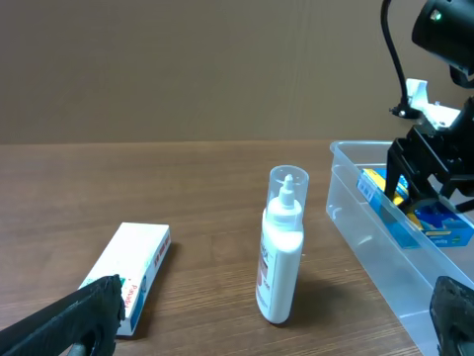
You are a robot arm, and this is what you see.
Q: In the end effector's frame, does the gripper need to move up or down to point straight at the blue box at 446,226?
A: Down.
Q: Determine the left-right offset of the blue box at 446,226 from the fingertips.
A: 17.6cm right.
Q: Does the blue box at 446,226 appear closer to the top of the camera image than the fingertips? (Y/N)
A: Y.
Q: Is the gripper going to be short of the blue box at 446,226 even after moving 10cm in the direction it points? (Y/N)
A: Y.
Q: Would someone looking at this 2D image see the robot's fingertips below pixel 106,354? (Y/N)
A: N.
